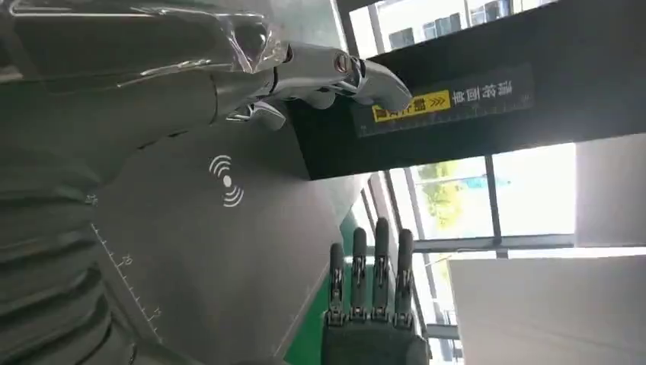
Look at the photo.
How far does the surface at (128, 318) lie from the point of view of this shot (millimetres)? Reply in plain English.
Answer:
Close to 226 mm.
